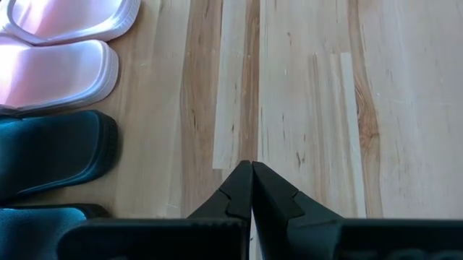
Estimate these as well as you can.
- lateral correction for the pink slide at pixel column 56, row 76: Left
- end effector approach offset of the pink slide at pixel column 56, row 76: 20 centimeters
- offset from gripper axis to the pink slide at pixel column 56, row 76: Left: 23 centimeters, up: 2 centimeters
